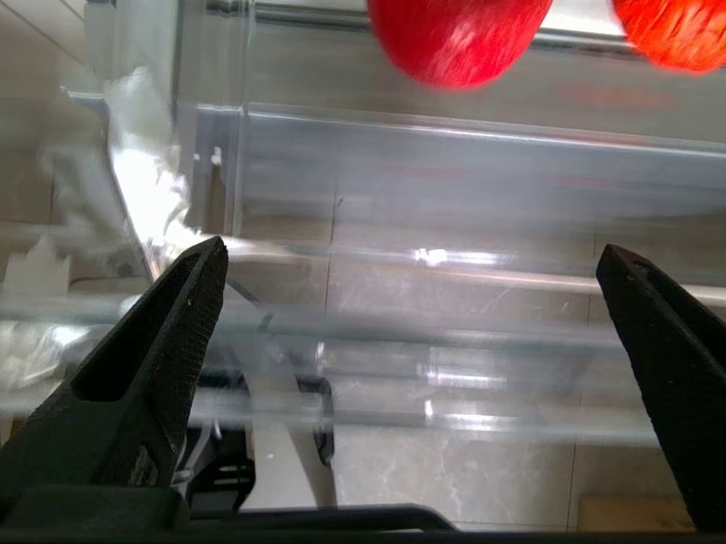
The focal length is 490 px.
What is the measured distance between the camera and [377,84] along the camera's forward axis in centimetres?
31.4

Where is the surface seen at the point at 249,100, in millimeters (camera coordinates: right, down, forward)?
(-74, -113, 322)

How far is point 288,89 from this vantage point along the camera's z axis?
319mm

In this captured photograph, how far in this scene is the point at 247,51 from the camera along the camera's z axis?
0.319 metres

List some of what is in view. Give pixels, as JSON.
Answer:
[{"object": "smooth red apple", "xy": [457, 38]}, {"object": "fridge drawer", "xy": [465, 152]}, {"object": "lumpy orange-red fruit", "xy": [699, 30]}]

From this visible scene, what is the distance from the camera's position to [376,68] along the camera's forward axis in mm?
313

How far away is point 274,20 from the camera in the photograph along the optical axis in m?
0.318

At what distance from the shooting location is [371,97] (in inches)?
12.38

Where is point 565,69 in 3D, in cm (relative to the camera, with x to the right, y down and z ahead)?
(12.8, -12.8, 30.4)

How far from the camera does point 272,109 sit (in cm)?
32.0

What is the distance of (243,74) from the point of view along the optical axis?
32.1 centimetres
